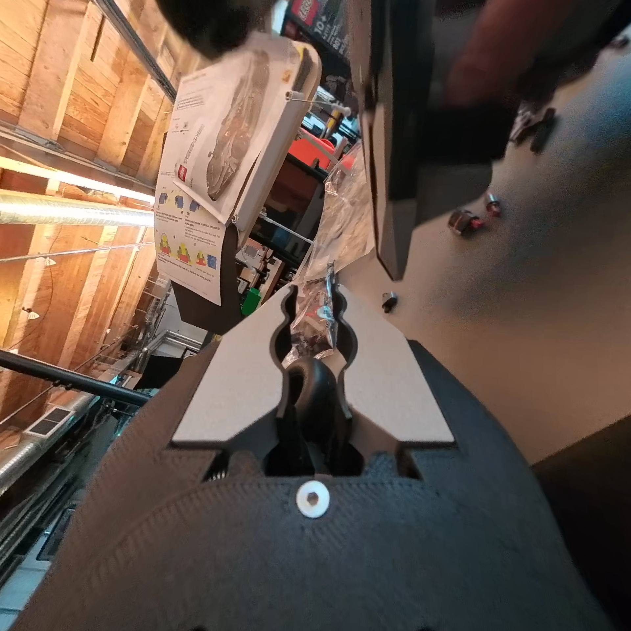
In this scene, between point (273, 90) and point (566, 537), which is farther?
point (273, 90)

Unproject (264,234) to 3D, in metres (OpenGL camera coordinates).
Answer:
(-0.268, 0.427, -1.396)

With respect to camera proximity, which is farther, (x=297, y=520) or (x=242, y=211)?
(x=242, y=211)

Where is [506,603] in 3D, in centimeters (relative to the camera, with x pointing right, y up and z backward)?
(2.8, -4.1, -3.8)

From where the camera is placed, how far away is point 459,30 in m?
0.11

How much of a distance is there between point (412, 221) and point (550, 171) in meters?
0.08

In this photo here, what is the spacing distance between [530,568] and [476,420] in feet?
0.10

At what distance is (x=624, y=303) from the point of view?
0.09 meters

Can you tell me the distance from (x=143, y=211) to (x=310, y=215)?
4009 mm

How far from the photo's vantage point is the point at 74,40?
2.54 metres

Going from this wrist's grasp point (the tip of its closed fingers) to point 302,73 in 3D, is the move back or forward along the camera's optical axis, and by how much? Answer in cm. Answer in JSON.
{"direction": "forward", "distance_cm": 22.6}

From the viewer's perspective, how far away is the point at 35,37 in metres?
2.46

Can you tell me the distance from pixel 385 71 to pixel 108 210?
4.26 m

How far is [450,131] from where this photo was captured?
0.12 metres

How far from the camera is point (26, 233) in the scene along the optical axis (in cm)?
295.2

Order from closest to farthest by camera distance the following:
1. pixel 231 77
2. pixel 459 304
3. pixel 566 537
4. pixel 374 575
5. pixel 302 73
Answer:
pixel 374 575
pixel 566 537
pixel 459 304
pixel 302 73
pixel 231 77

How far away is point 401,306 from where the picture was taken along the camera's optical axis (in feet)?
0.72

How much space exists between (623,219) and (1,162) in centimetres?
263.8

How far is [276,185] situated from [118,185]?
3.19 m

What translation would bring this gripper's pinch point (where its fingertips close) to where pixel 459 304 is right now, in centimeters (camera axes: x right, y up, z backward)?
(8.8, -0.9, -1.0)

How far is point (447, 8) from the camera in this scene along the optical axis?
4.27 inches

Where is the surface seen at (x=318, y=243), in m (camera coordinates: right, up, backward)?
(0.006, 0.140, -0.511)

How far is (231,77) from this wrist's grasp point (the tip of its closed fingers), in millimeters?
511

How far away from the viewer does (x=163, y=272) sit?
64.6cm

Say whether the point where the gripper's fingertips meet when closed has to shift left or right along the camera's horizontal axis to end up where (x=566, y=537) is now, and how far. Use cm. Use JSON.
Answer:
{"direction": "right", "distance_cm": 6.5}

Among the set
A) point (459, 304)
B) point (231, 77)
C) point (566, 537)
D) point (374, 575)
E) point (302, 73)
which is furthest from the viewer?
point (231, 77)

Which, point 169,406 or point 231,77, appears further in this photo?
point 231,77
